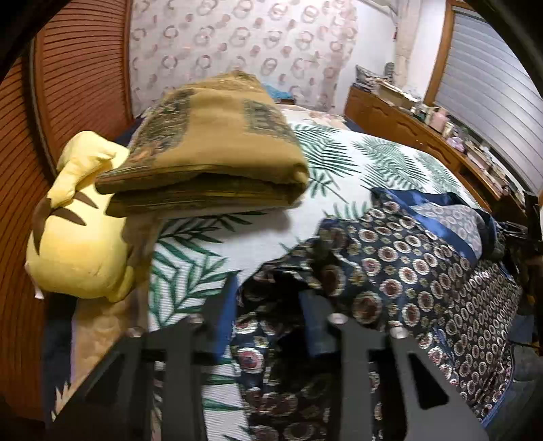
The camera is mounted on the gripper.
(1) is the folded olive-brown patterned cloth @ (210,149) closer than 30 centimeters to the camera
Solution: yep
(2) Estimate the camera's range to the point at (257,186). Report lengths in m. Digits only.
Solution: 0.15
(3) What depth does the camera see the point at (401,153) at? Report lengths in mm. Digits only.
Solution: 361
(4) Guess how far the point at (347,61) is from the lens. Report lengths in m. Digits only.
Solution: 1.61
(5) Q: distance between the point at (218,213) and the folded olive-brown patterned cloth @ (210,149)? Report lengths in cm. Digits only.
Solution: 5
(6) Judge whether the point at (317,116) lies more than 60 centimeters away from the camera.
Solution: yep
